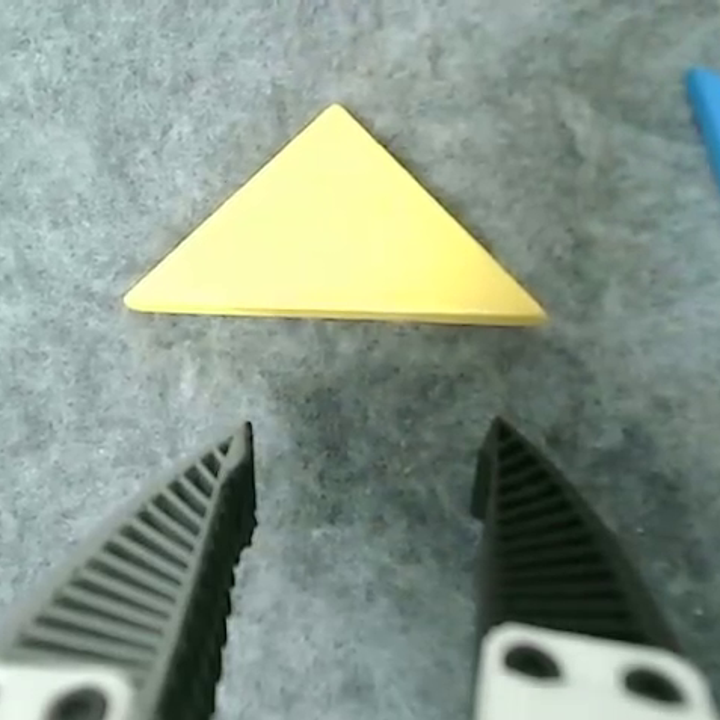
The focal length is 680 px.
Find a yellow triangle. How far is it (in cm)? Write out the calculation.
Pixel: (331, 236)
Endpoints: (334, 317), (342, 106)
Size in pixels = sqrt((342 - 334)**2 + (317 - 106)**2) = 211 px
True size ~ 4.4 cm
Distance from the camera = focal length * true size / size in pixels = 680 * 4.4 / 211 = 14.2 cm
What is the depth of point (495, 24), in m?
0.139
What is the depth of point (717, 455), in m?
0.120
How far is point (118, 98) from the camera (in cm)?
16.1
